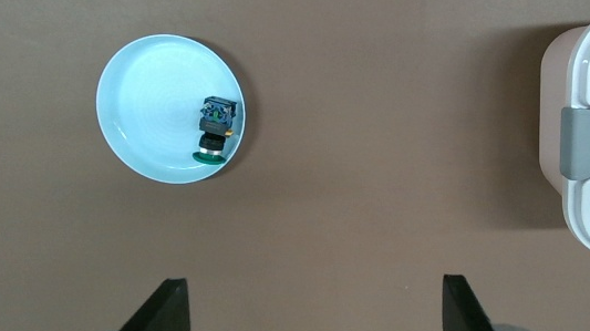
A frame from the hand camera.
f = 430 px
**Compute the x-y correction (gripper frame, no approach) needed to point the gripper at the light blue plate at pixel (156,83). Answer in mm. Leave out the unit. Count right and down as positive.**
[-226, -78]

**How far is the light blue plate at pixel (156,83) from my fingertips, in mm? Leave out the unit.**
445

